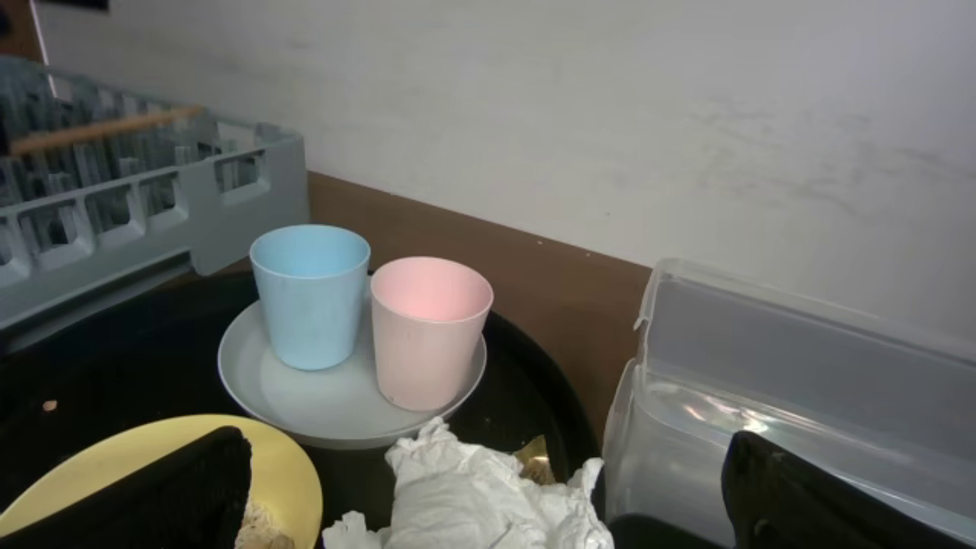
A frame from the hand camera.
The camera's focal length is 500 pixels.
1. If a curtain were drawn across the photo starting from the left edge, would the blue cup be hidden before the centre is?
Yes.
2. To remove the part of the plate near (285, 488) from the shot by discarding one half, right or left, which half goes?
Left.
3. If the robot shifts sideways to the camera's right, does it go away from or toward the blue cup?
Away from.
